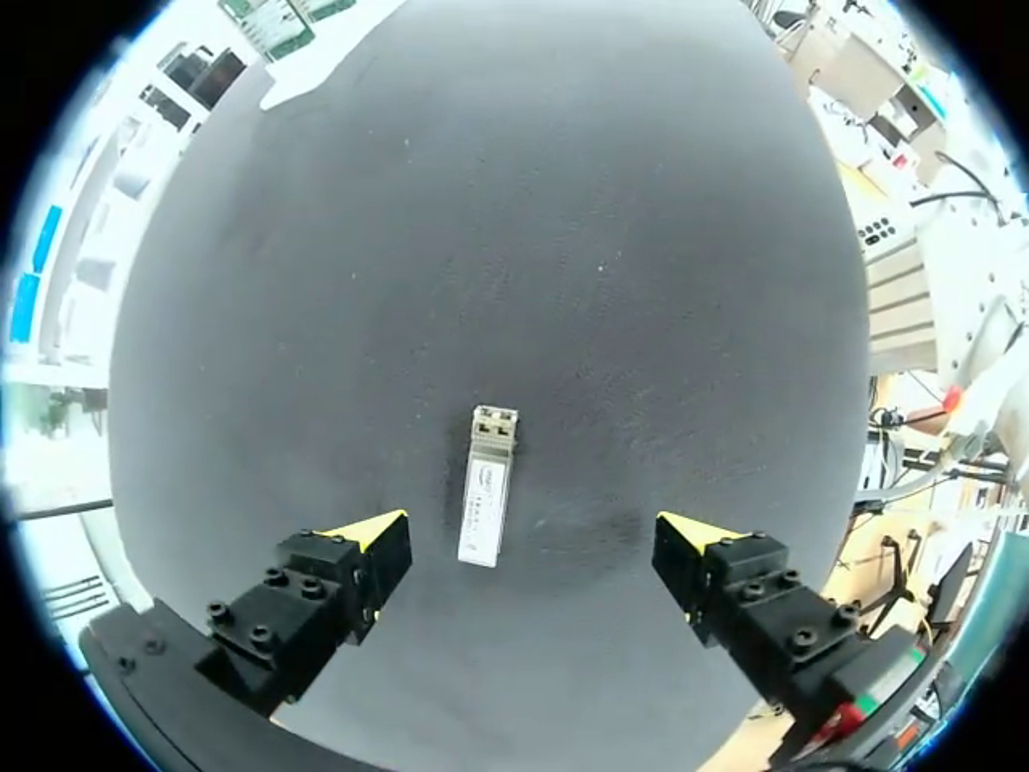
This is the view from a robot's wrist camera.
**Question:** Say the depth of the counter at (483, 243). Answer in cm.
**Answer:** 12.2 centimeters, roughly.

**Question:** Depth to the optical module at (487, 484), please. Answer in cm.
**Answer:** 10.7 centimeters from the camera.

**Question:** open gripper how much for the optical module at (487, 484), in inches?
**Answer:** Looks like 0.6 inches.

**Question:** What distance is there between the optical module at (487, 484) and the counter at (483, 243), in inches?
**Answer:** Roughly 3.5 inches in a straight line.

